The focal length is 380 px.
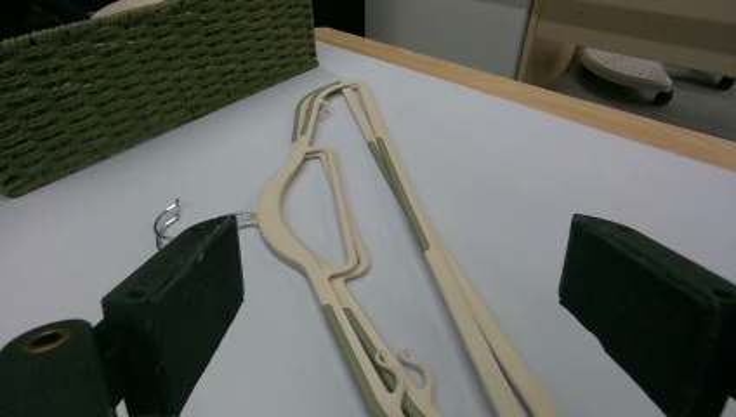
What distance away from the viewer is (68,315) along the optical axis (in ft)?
0.81

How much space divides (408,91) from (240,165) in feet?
0.72

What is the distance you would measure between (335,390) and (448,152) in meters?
0.24

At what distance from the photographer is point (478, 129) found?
0.39 meters

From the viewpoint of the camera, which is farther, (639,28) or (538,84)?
(538,84)

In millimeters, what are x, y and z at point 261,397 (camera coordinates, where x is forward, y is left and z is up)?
(204, 58, -103)

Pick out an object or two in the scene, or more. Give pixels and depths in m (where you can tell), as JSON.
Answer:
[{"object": "basket wall", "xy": [157, 79], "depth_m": 0.382}, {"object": "hangers", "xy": [348, 216]}]

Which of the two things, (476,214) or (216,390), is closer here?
(216,390)

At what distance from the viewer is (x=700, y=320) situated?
6.1 centimetres

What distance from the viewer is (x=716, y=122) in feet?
4.74

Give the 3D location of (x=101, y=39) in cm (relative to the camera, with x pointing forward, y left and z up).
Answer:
(33.7, 23.9, 15.2)

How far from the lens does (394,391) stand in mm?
200

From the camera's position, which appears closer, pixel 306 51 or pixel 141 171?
pixel 141 171

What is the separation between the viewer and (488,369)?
0.684 feet

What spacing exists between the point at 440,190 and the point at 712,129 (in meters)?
1.68

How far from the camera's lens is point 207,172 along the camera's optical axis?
356mm

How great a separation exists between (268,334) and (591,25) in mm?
1442

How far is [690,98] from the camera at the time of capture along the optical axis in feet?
5.18
